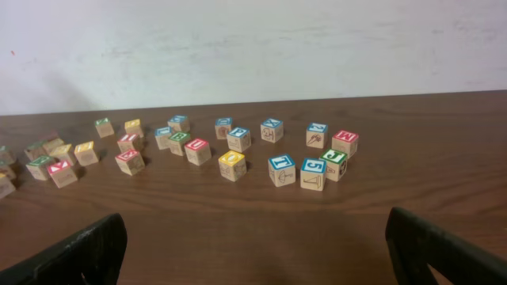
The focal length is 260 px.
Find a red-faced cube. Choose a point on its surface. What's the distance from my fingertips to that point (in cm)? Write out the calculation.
Where the fingertips would meet: at (250, 235), depth ≈ 9.5 cm
Red-faced cube: at (345, 138), depth ≈ 38.9 cm
Ahead = object depth − fingertip depth = 38.9 − 9.5 = 29.4 cm
Right of the fingertips ≈ 14.4 cm
Down from the fingertips ≈ -3.8 cm
Straight-line distance = √(ahead² + right² + down²) = √(29.4² + 14.4² + (-3.8)²) = 33.0 cm
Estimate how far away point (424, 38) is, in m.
0.517
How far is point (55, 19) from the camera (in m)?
0.583
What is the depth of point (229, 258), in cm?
27.1
